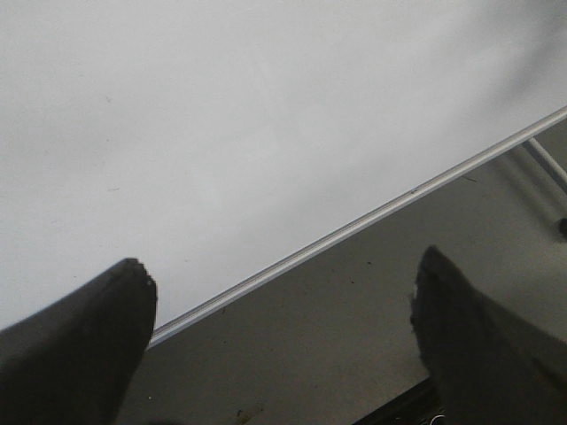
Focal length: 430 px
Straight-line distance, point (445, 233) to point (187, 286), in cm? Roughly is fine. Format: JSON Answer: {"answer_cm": 91}
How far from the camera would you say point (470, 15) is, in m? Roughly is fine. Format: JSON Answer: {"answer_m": 0.39}
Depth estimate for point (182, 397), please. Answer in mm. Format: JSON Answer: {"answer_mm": 1016}
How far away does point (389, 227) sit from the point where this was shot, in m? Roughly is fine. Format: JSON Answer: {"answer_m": 1.17}
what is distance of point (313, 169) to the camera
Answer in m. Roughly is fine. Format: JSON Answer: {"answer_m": 0.40}
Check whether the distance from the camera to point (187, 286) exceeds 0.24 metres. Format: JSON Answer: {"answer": true}
